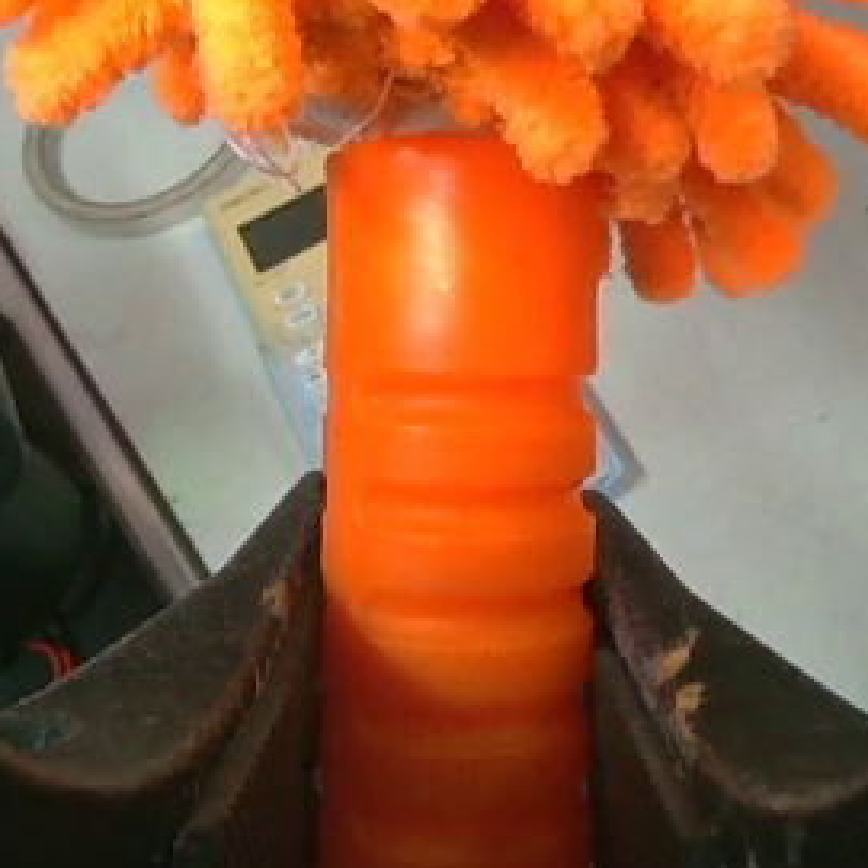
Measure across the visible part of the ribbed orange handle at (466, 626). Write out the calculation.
Actual span ≈ 2.2 cm
Opposite edges: (329, 625), (592, 628)
Span in the image = √((592 - 329)² + (628 - 625)²) = 263 px
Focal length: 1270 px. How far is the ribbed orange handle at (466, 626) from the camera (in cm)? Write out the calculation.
Depth = focal length · actual span / span in the image = 1270 · 2.2 / 263 = 10.6 cm
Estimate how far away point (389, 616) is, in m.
0.103
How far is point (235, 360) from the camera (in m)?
0.416
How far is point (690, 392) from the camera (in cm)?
38.0
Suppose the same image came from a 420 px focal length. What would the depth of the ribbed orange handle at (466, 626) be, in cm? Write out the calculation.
Depth = focal length · actual span / span in the image = 420 · 2.2 / 263 = 3.5 cm
